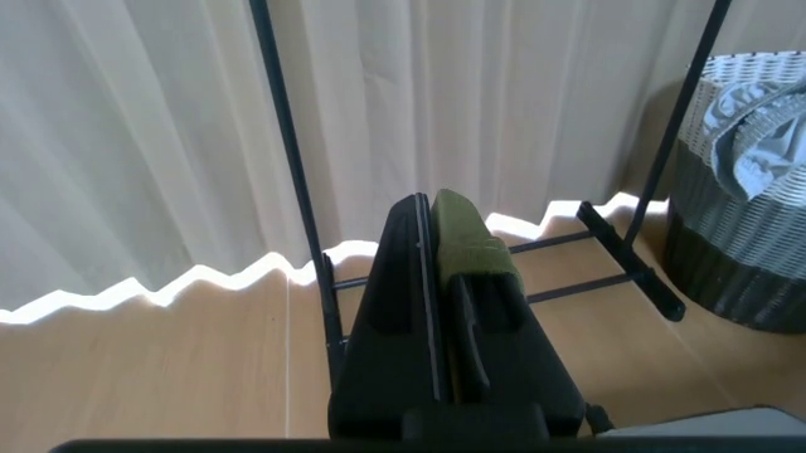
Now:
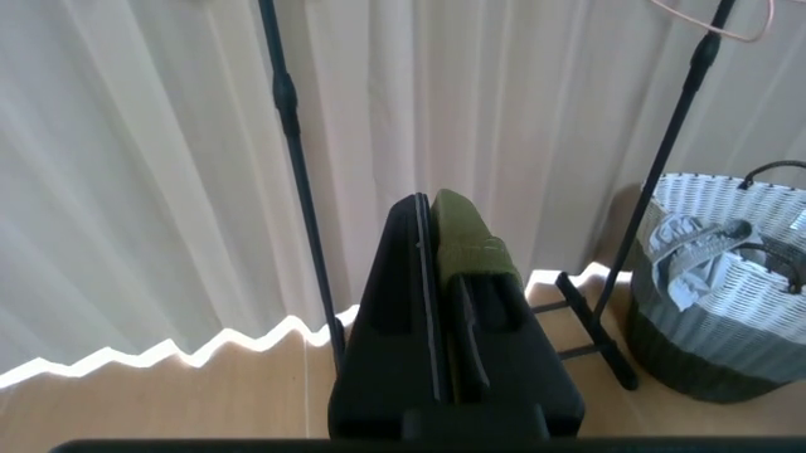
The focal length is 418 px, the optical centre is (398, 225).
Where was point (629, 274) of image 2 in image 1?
[663, 203]
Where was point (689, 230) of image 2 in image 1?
[759, 95]
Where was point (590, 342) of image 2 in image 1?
[621, 272]
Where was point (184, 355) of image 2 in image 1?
[148, 293]
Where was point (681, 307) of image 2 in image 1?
[750, 194]
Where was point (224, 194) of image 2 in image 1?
[175, 70]
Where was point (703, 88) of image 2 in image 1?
out of view
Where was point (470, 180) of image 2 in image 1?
[477, 62]
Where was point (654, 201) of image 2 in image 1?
[705, 81]
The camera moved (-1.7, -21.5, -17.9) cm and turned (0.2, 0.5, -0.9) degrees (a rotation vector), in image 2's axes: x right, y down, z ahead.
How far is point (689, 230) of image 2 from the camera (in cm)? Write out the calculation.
Same point in image 1: (759, 95)
Lens distortion: small
Corrected for the turn = (759, 95) rotated by (-0.2, -0.5, 0.9) degrees = (754, 103)
Shift in y = 103 - 230 = -127 px
Pixels from centre = 103 - 225 = -122 px
Depth = (focal length * move down - pixels from centre * move ahead) / shift = (418 * (-21.5) - (-122) * (-17.9)) / (-127) = (-8987 - 2183.8) / (-127) = -11170.8 / (-127) = 88.0 cm
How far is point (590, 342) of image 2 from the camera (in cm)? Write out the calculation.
Same point in image 1: (621, 272)
Lens distortion: small
Corrected for the turn = (621, 272) rotated by (-0.2, -0.5, 0.9) degrees = (616, 277)
Shift in y = 277 - 342 = -65 px
Pixels from centre = 277 - 225 = 52 px
Depth = (focal length * move down - pixels from centre * move ahead) / shift = (418 * (-21.5) - 52 * (-17.9)) / (-65) = (-8987 - (-930.8)) / (-65) = -8056.2 / (-65) = 123.9 cm
